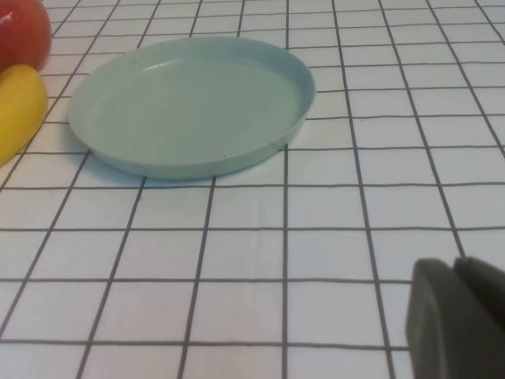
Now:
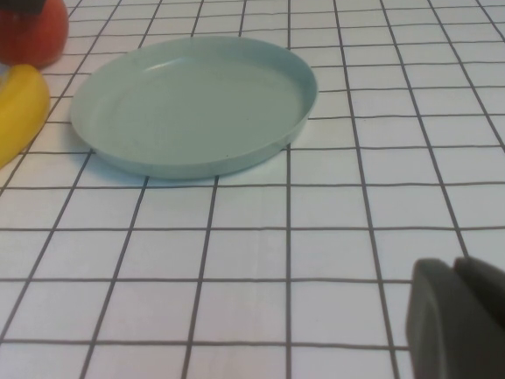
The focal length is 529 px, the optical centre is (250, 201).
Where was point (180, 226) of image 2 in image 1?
[177, 226]
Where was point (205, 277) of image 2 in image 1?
[201, 277]
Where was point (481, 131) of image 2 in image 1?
[479, 132]
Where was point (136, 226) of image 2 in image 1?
[133, 226]
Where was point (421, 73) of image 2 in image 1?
[419, 74]
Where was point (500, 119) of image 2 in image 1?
[497, 119]
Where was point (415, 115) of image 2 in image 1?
[412, 115]
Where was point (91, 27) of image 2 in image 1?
[89, 27]
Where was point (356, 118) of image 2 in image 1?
[354, 118]
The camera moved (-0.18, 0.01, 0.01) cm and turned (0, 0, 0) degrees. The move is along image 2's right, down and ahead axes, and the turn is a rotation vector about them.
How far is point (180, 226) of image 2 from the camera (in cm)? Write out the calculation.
In image 1: (177, 226)
Lens distortion: small
With the camera's turn undone = (177, 226) rotated by (0, 0, 0) degrees = (177, 226)
Disparity in x = 177 - 180 = -3 px, too small to triangulate
Depth by eye ≈ 32.1 cm
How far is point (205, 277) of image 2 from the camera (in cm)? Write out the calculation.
In image 1: (201, 277)
Lens distortion: small
With the camera's turn undone = (201, 277) rotated by (0, 0, 0) degrees = (201, 277)
Disparity in x = 201 - 205 = -4 px, too small to triangulate
Depth by eye ≈ 29.0 cm
